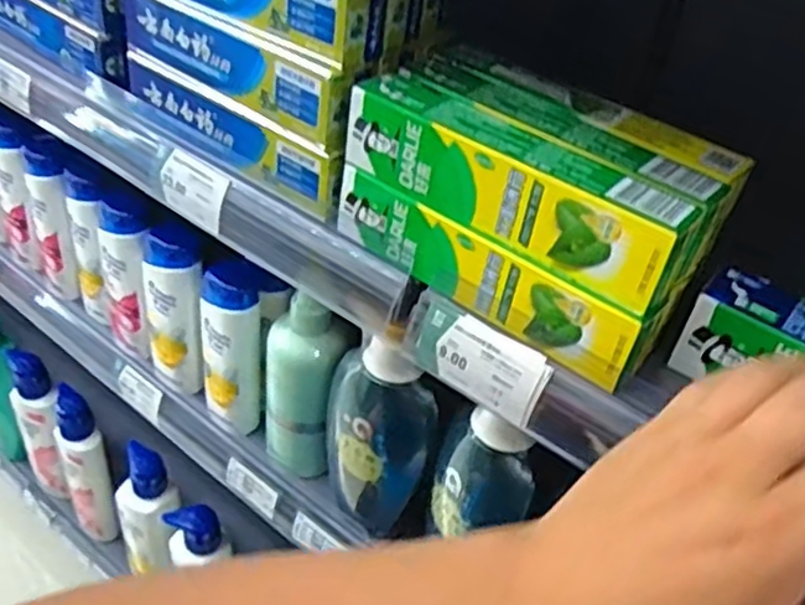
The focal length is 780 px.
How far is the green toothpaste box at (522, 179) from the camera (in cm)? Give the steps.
Opposite edges: (350, 100), (682, 269)
Real size: about 19.0 cm
Size in pixels = sqrt((682 - 350)^2 + (269 - 100)^2) = 373 px
Depth = focal length * real size / size in pixels = 780 * 19.0 / 373 = 39.7 cm
